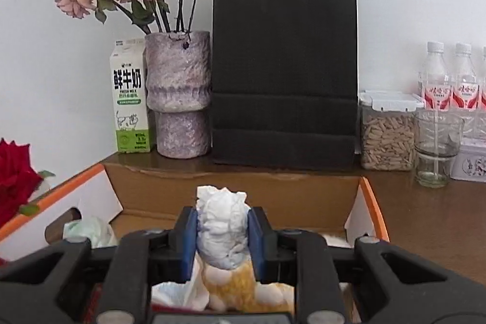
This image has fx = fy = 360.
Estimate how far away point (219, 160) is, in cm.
66.1
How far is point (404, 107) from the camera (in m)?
0.537
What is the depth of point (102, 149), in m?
0.886
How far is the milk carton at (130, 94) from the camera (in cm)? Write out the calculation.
Actual span: about 23.3 cm
Edges: (125, 40), (137, 151)
Apparent span = sqrt((137 - 125)^2 + (151 - 40)^2) = 112 px
Distance = focal length * actual span / apparent span = 360 * 23.3 / 112 = 74.9 cm
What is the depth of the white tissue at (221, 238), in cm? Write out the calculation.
Actual span: about 3.1 cm
Edges: (220, 268), (223, 188)
Apparent span = sqrt((223 - 220)^2 + (268 - 188)^2) = 80 px
Distance = focal length * actual span / apparent span = 360 * 3.1 / 80 = 13.9 cm
